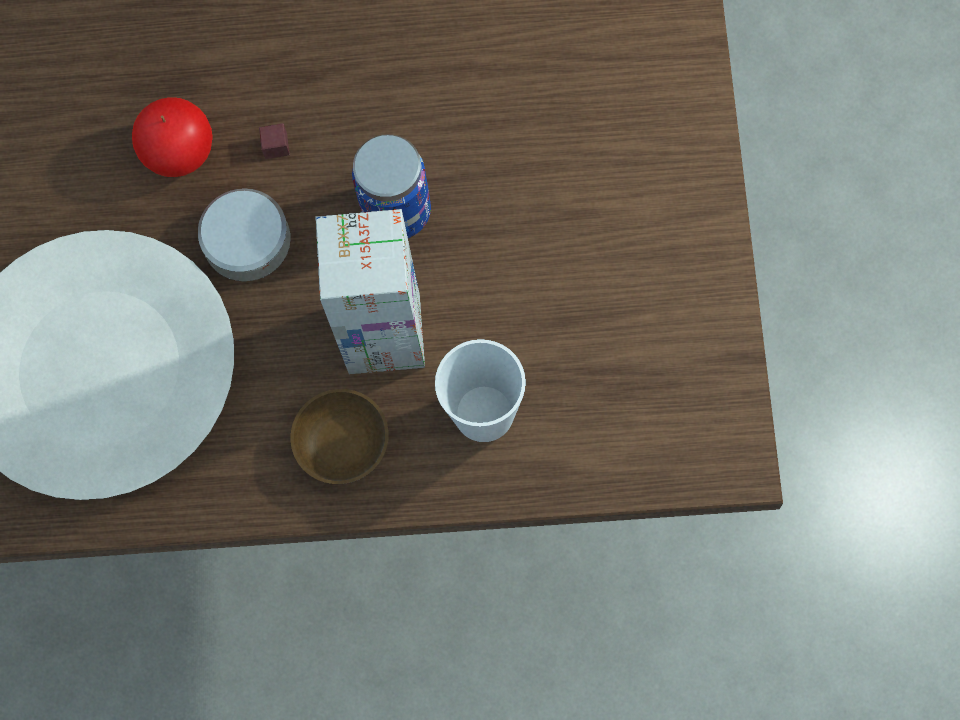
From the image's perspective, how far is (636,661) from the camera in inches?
92.71

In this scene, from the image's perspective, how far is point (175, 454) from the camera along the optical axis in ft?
5.009

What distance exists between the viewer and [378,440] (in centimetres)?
153.2

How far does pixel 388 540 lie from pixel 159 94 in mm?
946

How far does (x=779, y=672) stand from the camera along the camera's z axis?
2.343 metres

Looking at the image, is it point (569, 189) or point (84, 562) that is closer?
point (569, 189)

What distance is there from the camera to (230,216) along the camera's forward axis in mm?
1579

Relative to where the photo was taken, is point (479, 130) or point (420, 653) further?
point (420, 653)

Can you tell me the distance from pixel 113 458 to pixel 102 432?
0.099ft

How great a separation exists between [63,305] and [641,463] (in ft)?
1.875

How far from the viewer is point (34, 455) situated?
1.539 meters

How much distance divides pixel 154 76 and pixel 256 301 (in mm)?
266

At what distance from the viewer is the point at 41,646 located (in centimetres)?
239.3

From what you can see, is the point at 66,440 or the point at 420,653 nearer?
the point at 66,440

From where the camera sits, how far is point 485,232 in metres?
1.602

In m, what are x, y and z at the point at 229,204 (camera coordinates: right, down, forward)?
(-0.239, -0.148, 1.583)

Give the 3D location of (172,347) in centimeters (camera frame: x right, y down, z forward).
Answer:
(-29.2, -1.2, 157.4)
